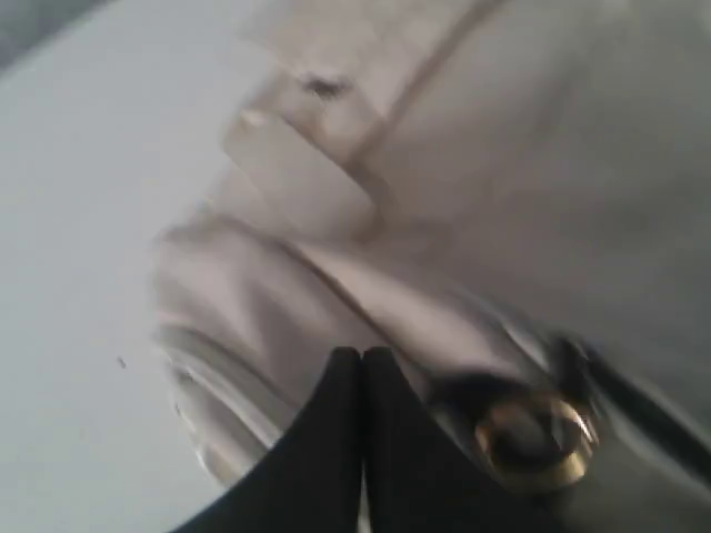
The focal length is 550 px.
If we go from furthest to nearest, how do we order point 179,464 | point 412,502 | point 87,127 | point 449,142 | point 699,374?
point 87,127 > point 179,464 > point 449,142 > point 699,374 > point 412,502

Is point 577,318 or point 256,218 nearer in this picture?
point 577,318

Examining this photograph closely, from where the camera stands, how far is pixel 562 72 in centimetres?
27.2

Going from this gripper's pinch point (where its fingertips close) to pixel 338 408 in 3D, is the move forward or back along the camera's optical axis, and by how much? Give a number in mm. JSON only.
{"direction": "back", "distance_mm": 30}

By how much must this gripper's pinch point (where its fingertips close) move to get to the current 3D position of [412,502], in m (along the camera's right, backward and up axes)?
(0.005, 0.055, 0.001)

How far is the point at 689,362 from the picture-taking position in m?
0.204

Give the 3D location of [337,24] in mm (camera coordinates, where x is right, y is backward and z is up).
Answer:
(-10, -340, 134)

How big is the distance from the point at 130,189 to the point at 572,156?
0.313 m

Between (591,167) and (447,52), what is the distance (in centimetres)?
9.9

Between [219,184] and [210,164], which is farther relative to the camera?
[210,164]

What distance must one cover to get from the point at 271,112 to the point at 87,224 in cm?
19.0

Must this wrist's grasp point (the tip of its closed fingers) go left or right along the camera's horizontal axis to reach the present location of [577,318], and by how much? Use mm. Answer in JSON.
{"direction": "right", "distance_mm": 88}

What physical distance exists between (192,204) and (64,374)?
14.6cm

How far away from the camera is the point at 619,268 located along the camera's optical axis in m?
0.226

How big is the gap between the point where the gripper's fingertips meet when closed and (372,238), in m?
0.146

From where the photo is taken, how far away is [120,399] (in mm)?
371

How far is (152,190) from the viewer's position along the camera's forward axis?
0.409m

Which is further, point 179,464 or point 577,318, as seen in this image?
point 179,464

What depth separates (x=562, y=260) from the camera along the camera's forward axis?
0.233 meters

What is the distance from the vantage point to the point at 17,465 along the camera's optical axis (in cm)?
37.3

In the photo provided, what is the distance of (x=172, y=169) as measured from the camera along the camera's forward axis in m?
0.410

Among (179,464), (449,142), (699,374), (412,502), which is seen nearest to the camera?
(412,502)

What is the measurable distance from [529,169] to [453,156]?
3.6 centimetres

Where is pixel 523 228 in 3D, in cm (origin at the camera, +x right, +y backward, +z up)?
(7.6, -24.4, 0.6)

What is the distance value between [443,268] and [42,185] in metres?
0.343

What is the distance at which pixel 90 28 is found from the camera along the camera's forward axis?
47.0 centimetres

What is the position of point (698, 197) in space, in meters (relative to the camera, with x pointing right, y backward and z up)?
(0.143, -0.229, 0.019)
